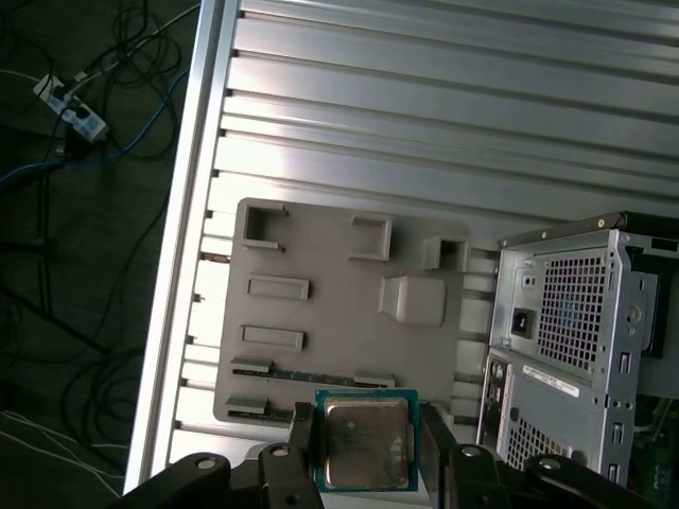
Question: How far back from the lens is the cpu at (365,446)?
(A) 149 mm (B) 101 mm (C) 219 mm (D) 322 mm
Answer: A

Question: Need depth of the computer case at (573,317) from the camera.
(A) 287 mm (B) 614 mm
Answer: A

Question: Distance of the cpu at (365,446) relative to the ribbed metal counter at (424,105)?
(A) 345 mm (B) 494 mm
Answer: A

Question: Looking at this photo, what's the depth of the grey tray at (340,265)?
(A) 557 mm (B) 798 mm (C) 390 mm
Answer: C

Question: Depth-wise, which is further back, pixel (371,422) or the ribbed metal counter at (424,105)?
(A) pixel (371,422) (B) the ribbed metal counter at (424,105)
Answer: B

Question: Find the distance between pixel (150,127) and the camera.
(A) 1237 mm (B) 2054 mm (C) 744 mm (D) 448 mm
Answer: A

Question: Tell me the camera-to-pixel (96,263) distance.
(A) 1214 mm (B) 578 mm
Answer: A

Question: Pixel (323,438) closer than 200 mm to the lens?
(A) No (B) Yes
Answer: B

